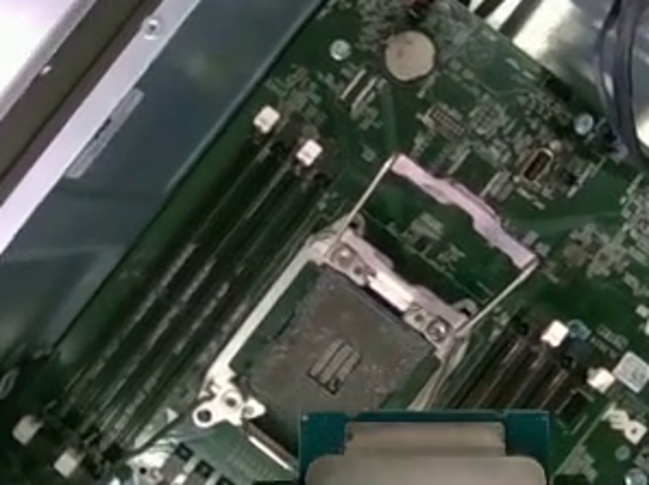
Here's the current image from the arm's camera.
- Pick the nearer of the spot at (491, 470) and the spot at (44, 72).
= spot at (491, 470)
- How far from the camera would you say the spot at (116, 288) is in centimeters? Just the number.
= 34.6
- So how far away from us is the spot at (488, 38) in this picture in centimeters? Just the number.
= 33.7
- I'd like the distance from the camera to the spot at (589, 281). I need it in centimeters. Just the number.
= 33.6
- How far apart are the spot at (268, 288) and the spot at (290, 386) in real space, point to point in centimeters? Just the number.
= 3.9
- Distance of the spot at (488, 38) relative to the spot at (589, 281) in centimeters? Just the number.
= 10.4
